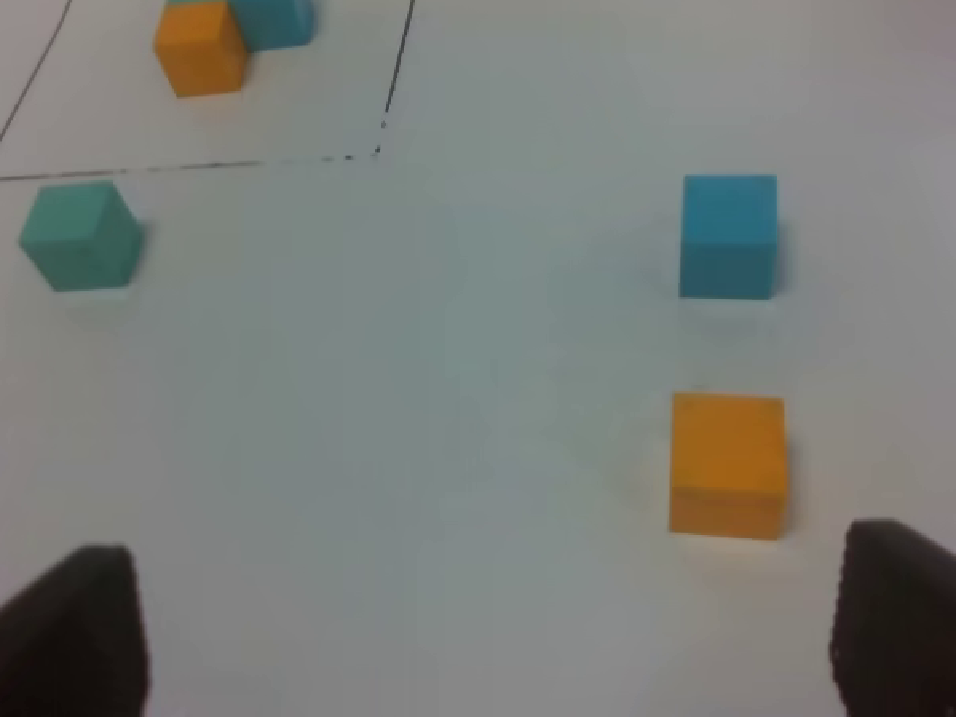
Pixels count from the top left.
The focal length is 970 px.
Which direction should a lid resting on the blue cube at (728, 237) be shifted in the image to cover the teal cube at (80, 237) instead, left or right?

left

During a right-to-left gripper sweep in the camera's view, is the blue cube at (728, 237) reached after or before the gripper's present spot?

before

Does nudging the teal cube at (80, 237) toward the left edge of the picture mean closing in on the orange cube at (728, 465) sideways?

no

